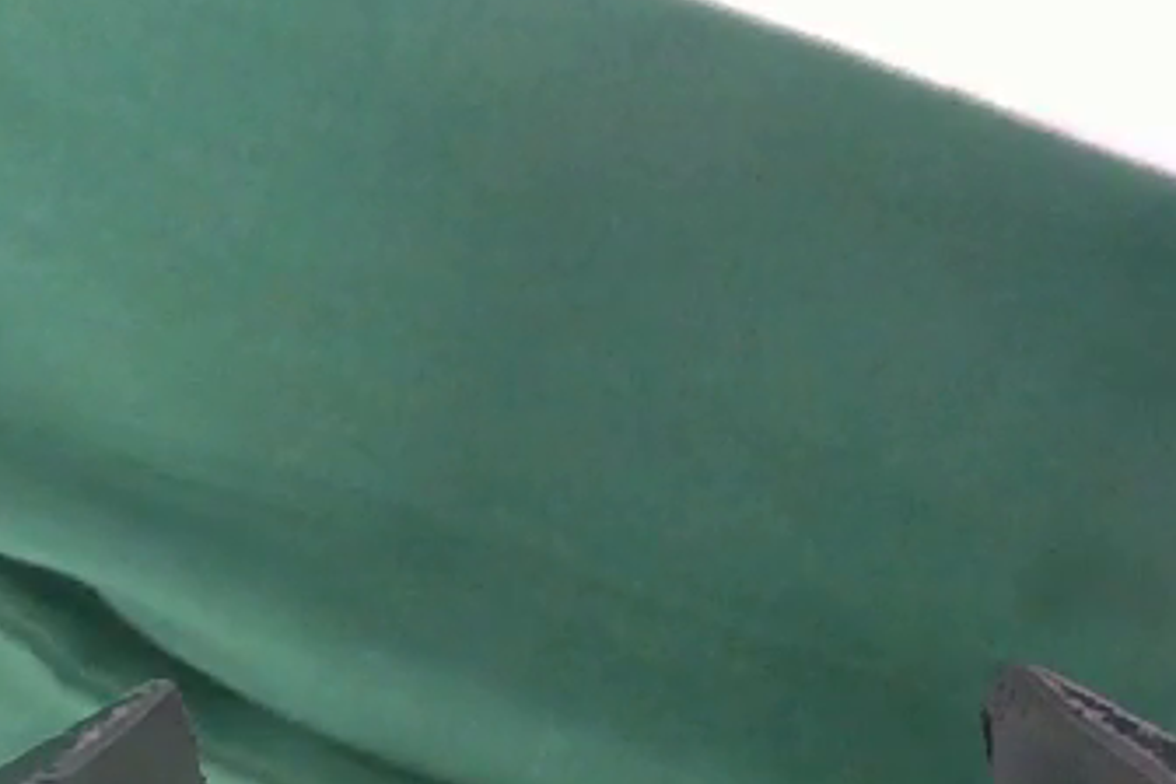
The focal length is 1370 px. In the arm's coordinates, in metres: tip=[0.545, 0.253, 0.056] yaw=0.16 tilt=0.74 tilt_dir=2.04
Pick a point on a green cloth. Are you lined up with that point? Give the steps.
Green cloth: at (78, 253)
Where the gripper would land, going straight down: (676, 621)
Gap right in the image: about -0.089 m
Gap up in the image: about 0.050 m
Image right, in the arm's axes = (cos(yaw), sin(yaw)) = (cos(0.16), sin(0.16)) = (0.987, 0.159)
Image up, in the arm's axes = (-sin(yaw), cos(yaw)) = (-0.159, 0.987)
Move = gap right * image right + gap up * image up = -0.089 * (0.987, 0.159) + 0.050 * (-0.159, 0.987) = (-0.096, 0.035) m
Target = tip + move = (0.545, 0.253) + (-0.096, 0.035) = (0.449, 0.288) m
Length of the move = sqrt((-0.096)^2 + 0.035^2) = 0.102 m
Lined up (within 0.02 m)? 0.102 >= 0.02, so no
